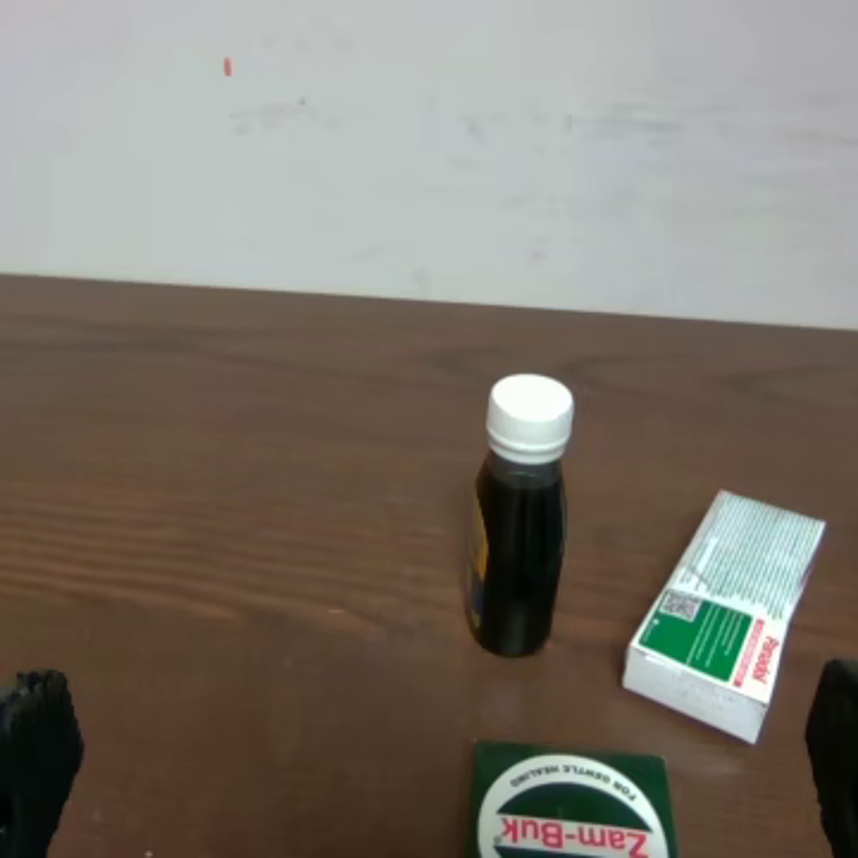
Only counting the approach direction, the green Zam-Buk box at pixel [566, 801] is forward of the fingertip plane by 91 mm.
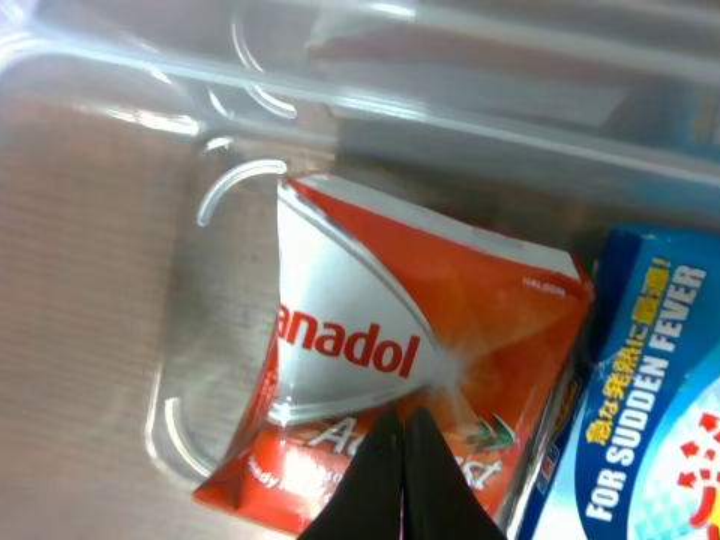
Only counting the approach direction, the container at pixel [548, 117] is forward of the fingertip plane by 65 mm.
